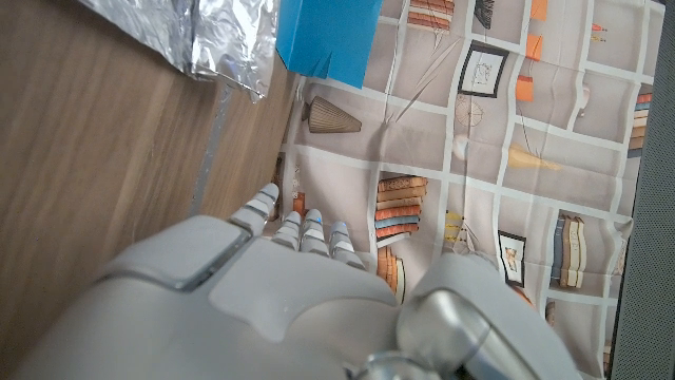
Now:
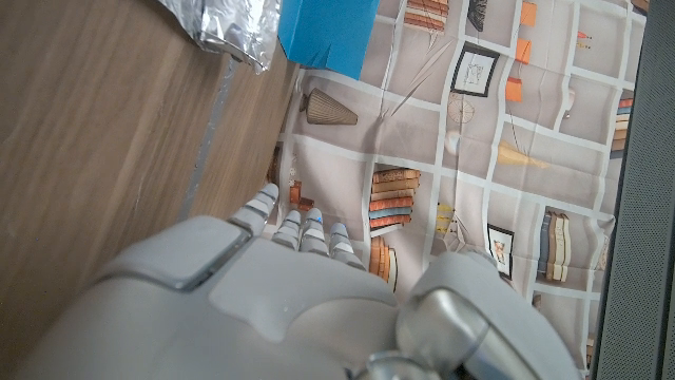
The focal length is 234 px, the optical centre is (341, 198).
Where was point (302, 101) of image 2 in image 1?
[303, 110]
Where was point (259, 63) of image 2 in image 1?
[256, 92]
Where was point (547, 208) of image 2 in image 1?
[561, 212]
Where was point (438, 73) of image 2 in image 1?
[444, 74]
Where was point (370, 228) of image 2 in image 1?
[377, 238]
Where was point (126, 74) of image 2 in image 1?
[109, 123]
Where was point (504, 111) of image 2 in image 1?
[515, 112]
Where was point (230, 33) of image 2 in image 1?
[223, 64]
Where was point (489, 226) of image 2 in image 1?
[500, 233]
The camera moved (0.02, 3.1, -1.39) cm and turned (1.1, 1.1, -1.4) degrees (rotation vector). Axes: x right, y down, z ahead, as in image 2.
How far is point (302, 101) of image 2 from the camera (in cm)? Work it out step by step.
Match in image 1: (303, 110)
Lens distortion: small, but non-square pixels can throw off triangulation
Depth ≈ 52.0 cm
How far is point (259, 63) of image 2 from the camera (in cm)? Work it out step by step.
Match in image 1: (256, 92)
Lens distortion: small, but non-square pixels can throw off triangulation
Depth ≈ 20.7 cm
